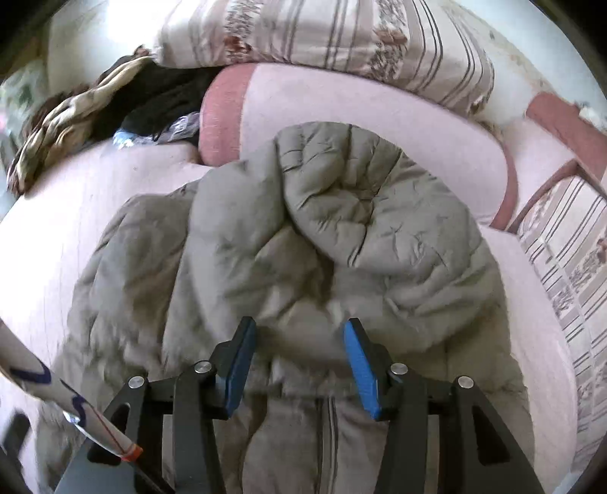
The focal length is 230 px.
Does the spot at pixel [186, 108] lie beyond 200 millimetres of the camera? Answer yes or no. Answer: Yes.
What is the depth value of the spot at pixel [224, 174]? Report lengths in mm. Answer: The spot at pixel [224, 174] sits 168 millimetres from the camera.
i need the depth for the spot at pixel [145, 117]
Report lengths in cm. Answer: In camera coordinates, the spot at pixel [145, 117] has a depth of 36.8 centimetres.
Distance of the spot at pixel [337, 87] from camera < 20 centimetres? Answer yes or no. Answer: No.
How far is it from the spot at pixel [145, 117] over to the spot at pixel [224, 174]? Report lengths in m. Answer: The actual distance between the spot at pixel [145, 117] and the spot at pixel [224, 174] is close to 0.441 metres.
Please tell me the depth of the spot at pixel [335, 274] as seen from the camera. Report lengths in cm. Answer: Relative to the camera, the spot at pixel [335, 274] sits at a depth of 15.7 centimetres.
